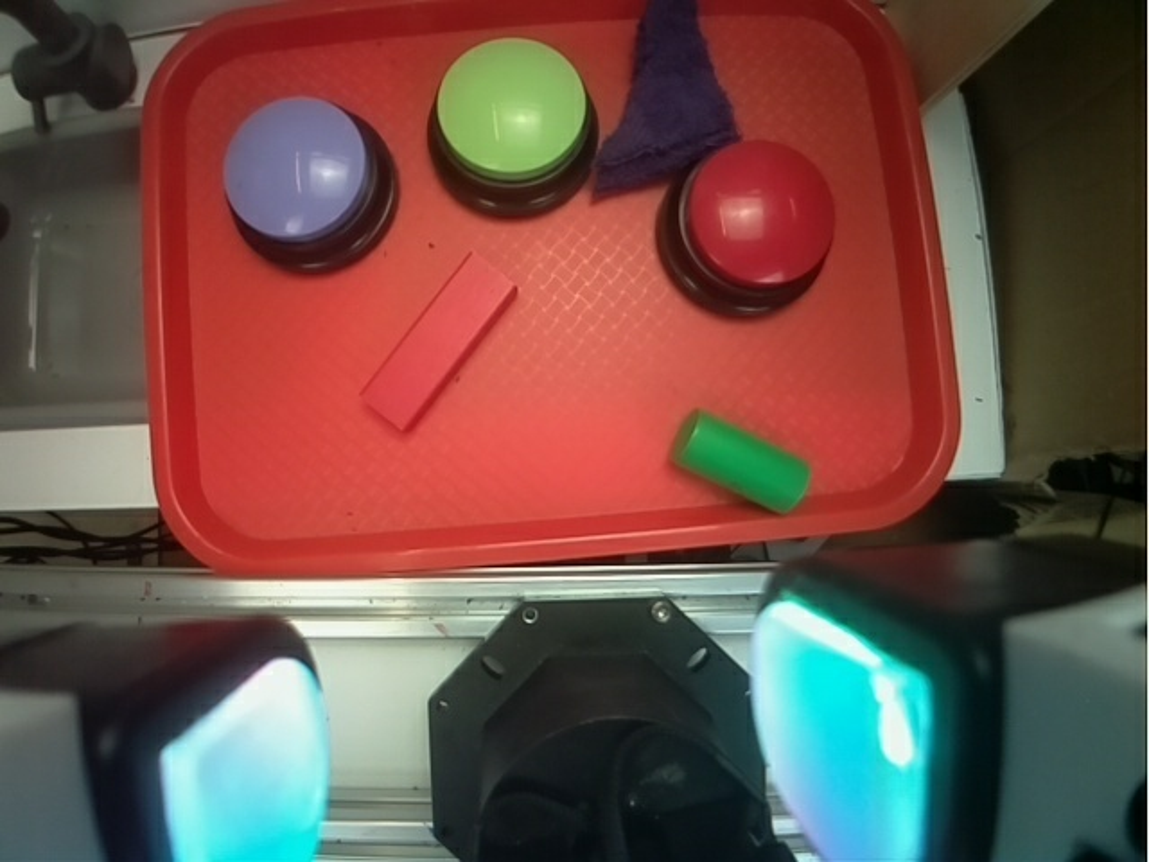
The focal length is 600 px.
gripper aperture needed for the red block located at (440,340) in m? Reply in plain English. The real width of the red block located at (440,340) is roughly 0.029 metres.
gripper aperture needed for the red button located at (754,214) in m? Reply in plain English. The real width of the red button located at (754,214) is roughly 0.071 metres.
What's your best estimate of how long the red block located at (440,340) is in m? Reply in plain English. At its longest, the red block located at (440,340) measures roughly 0.091 metres.
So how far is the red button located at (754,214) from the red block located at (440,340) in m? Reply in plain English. In the real scene, the red button located at (754,214) and the red block located at (440,340) are separated by 0.156 metres, point to point.
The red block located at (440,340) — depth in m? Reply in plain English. The estimated depth of the red block located at (440,340) from the camera is 0.286 metres.
